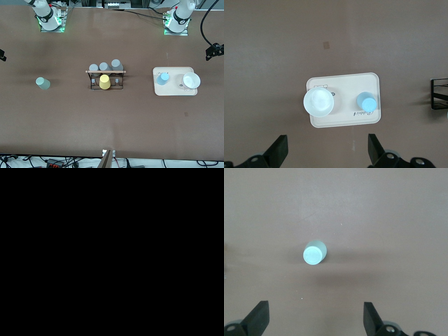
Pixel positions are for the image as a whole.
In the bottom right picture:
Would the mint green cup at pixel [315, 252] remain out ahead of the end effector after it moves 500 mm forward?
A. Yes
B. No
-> B
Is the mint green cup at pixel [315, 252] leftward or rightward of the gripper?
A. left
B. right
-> A
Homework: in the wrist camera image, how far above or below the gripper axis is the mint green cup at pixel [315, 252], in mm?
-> Up by 9 mm
